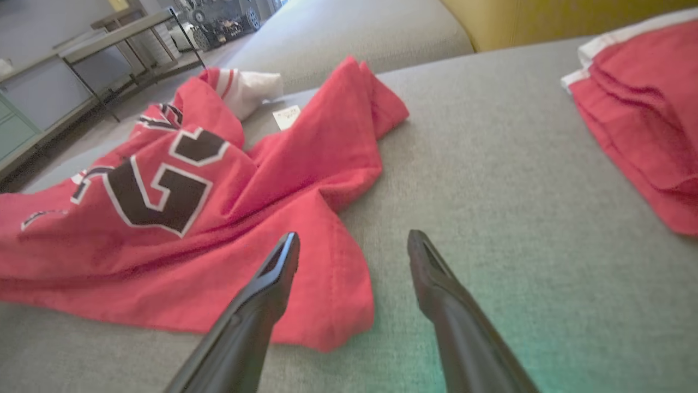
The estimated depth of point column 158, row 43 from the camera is 259.1 cm.
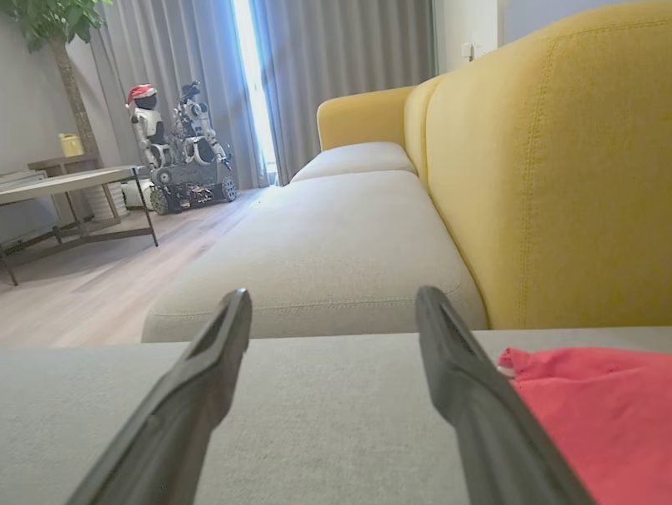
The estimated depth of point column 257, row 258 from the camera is 75.7 cm.
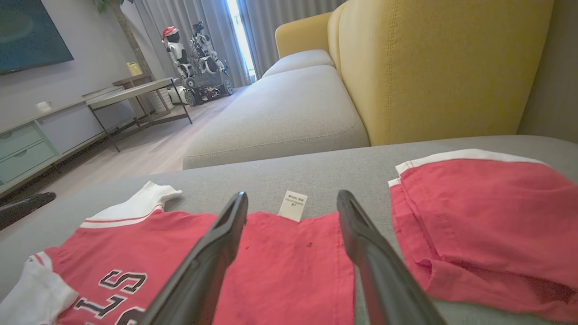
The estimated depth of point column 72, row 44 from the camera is 222.0 cm.
